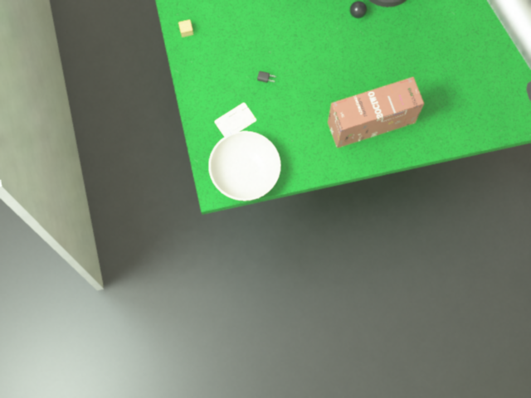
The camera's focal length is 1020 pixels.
quick check: the block near column 186, row 28 or point column 51, row 250 closer to cam? Tell me briefly.
Answer:
The block near column 186, row 28.
What distance is point column 216, row 163 from the camera at in feet? Tell me briefly.
Answer:
Roughly 7.8 feet.
How far does the bowl near column 244, row 166 sit from point column 226, row 68 in feet? Tell me briefly.
Answer:
Roughly 0.8 feet.
What depth would a depth sensor at the camera report for point column 232, row 158 in feet? Tell me briefly.
Answer:
The camera is 7.9 feet from point column 232, row 158.
What's the depth of point column 500, row 135 in this frame in feet? Tell me briefly.
Answer:
I'd estimate 8.0 feet.
Guess how far the bowl near column 244, row 166 is from the lens. Measure in feet. Tell me briefly.
Answer:
I'd estimate 7.9 feet.
